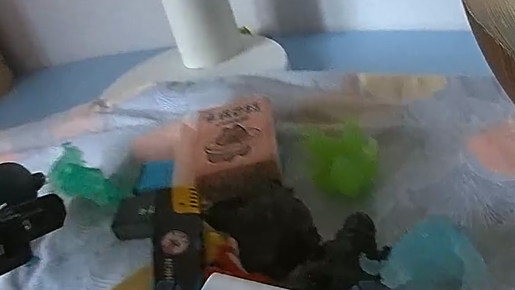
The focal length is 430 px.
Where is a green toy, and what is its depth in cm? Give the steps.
Pixel: (340, 157)
Endpoints: (309, 169), (377, 154)
Apparent size = √((377 − 309)² + (169 − 154)²) = 70 px
Actual size ≈ 3.4 cm
Depth = focal length × actual size / apparent size = 430 × 3.4 / 70 = 20.9 cm
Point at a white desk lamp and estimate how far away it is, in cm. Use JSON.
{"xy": [212, 46], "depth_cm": 31.9}
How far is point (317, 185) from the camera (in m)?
0.21
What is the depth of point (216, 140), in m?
0.22
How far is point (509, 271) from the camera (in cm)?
15.2
